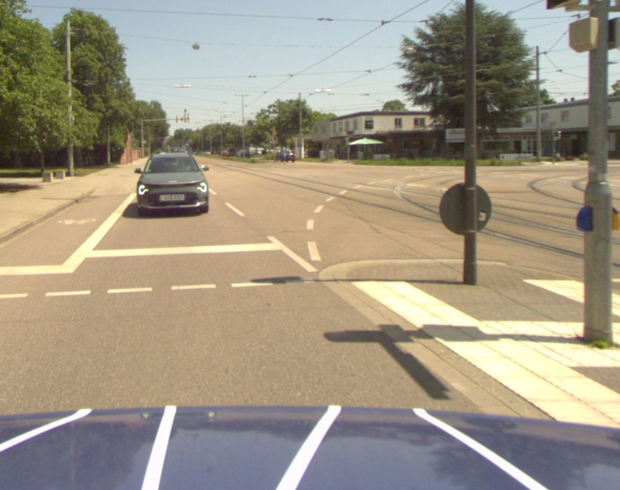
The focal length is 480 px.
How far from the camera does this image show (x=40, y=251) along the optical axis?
7.78 meters

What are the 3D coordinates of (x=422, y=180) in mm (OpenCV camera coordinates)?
(4616, -3025, 23909)

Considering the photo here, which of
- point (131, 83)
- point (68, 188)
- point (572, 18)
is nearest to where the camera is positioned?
point (572, 18)

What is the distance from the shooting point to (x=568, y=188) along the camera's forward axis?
2019 centimetres

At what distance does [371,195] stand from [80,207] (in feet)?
31.2

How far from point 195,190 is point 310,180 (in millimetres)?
11640

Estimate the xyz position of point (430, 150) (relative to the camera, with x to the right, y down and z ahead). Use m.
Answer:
(12.78, -10.99, 60.57)

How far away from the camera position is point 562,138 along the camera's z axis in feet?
244

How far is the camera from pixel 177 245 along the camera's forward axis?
874 cm

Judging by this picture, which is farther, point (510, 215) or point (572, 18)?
point (510, 215)

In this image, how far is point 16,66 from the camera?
51.0ft

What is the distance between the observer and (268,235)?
899 centimetres

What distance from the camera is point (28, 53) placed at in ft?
53.2

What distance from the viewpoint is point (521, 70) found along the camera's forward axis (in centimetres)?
5833

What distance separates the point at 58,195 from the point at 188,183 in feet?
27.0

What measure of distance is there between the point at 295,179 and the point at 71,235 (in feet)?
50.1

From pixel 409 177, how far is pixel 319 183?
6248mm

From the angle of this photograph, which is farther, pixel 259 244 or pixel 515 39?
pixel 515 39

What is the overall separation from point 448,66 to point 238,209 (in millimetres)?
53078

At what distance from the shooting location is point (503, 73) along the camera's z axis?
58.8m

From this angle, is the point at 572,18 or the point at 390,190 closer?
the point at 572,18

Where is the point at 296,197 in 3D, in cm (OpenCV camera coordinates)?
(-56, -149, 1571)

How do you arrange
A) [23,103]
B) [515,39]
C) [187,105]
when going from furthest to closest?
[515,39], [187,105], [23,103]
